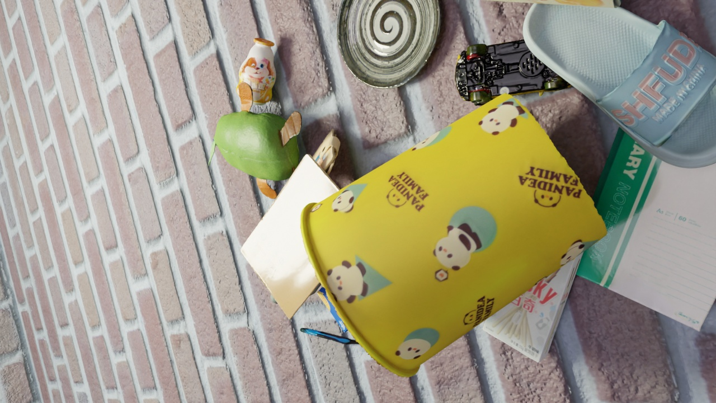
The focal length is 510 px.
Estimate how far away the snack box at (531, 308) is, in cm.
65.0
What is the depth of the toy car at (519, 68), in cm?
61.0
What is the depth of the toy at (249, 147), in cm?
89.0
